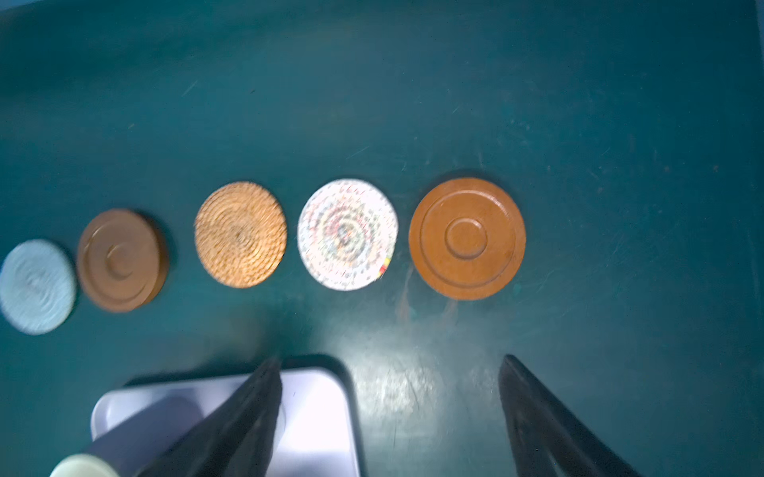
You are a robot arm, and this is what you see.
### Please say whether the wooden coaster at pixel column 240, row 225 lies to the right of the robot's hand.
no

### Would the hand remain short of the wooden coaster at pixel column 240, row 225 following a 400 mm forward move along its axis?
no

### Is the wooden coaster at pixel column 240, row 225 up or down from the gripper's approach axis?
down

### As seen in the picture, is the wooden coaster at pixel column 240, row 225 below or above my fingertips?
above

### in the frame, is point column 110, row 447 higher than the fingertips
no

